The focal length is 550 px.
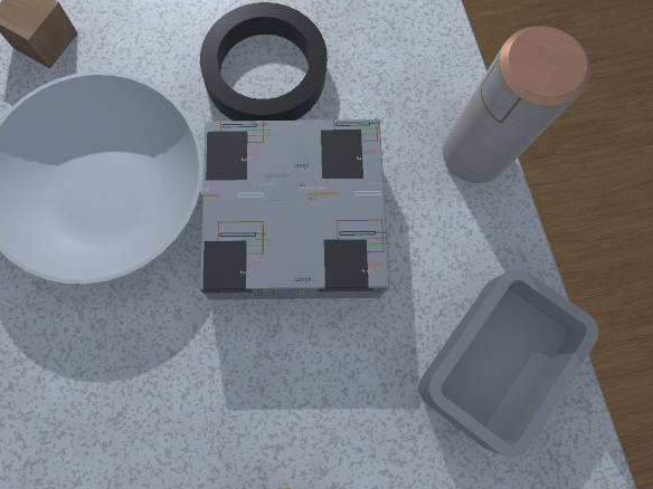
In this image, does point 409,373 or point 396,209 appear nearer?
point 409,373

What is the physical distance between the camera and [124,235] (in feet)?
1.38

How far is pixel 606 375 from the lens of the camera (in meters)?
1.16

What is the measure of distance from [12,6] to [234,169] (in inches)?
9.15

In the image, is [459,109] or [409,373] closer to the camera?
[409,373]

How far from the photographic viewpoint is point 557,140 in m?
1.29

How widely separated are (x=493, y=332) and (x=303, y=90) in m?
0.24

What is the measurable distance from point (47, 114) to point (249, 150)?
170 millimetres

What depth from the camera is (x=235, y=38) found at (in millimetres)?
463

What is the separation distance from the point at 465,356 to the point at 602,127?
43.00 inches

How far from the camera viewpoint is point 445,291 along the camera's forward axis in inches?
16.84

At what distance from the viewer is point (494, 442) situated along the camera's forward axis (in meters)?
0.37

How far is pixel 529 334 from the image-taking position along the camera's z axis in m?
0.42

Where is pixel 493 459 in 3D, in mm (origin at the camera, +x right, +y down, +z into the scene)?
(118, 153, 400)

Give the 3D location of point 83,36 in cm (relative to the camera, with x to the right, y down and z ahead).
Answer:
(-21.3, -18.3, 46.5)

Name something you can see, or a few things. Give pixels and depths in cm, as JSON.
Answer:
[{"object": "bowl", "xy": [88, 178], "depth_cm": 42.9}, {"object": "cube", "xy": [34, 24], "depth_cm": 42.0}, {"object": "can", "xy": [516, 102], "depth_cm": 33.2}]

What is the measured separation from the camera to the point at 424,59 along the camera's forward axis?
47.7 cm
